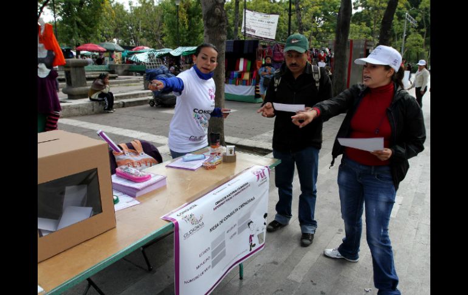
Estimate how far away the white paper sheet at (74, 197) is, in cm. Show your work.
Endpoints: (86, 185), (63, 210)
Real size ~ 16.7 cm
Size in pixels = sqrt((86 - 63)**2 + (210 - 185)**2) = 34 px
Focal length ~ 330 px
Depth = focal length * real size / size in pixels = 330 * 16.7 / 34 = 162.1 cm
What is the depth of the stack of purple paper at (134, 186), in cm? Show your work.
Endpoints: (112, 185), (166, 184)
Real size ~ 37.5 cm
Size in pixels = sqrt((166 - 112)**2 + (185 - 184)**2) = 54 px
Depth = focal length * real size / size in pixels = 330 * 37.5 / 54 = 229.2 cm
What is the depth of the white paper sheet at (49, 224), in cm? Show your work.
Endpoints: (37, 223), (57, 226)
Real size ~ 9.1 cm
Size in pixels = sqrt((57 - 37)**2 + (226 - 223)**2) = 20 px
Depth = focal length * real size / size in pixels = 330 * 9.1 / 20 = 150.2 cm
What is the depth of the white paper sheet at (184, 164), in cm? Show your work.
Endpoints: (166, 166), (209, 156)
Real size ~ 37.4 cm
Size in pixels = sqrt((209 - 166)**2 + (166 - 156)**2) = 44 px
Depth = focal length * real size / size in pixels = 330 * 37.4 / 44 = 280.5 cm
